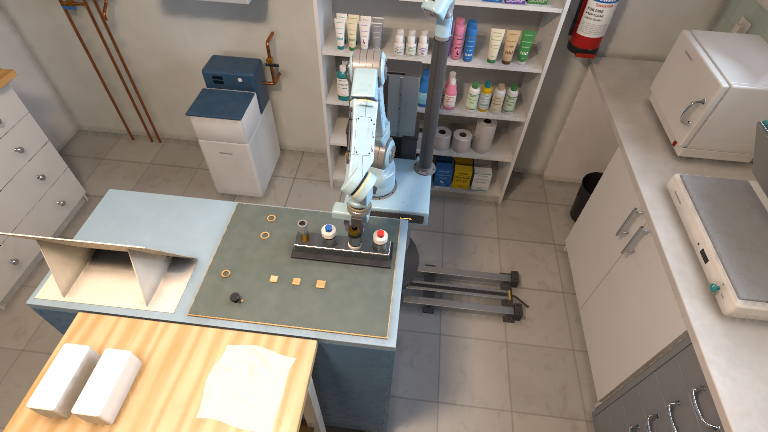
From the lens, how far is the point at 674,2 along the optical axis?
2061 mm

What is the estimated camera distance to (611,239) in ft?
6.34

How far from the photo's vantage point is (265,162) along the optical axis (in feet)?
8.91

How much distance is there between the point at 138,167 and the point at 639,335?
2.99m

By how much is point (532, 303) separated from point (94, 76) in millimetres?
2997

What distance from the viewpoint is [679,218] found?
155.0cm

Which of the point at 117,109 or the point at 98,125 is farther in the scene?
the point at 98,125

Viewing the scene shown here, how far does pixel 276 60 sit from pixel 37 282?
176.6 cm

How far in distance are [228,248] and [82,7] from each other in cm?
201.0

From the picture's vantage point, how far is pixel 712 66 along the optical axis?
158.6 cm

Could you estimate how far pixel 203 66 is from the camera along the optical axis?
2.62 meters

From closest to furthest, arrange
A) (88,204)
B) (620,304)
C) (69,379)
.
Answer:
(69,379)
(620,304)
(88,204)

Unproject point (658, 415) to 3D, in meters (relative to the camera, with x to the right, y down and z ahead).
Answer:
(0.930, 0.676, 1.469)

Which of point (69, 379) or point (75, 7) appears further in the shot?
point (75, 7)

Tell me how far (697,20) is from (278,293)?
2.33 meters

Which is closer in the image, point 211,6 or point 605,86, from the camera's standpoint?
point 605,86

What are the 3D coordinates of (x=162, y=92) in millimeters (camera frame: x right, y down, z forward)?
(-1429, -797, 2798)

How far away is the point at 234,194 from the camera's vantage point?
108.06 inches

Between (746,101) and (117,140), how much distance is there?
11.555 feet

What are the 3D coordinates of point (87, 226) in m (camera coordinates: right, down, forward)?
(-0.993, 0.035, 1.452)

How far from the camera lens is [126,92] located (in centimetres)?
283.1

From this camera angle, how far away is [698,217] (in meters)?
1.46

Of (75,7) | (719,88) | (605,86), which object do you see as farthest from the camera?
(75,7)
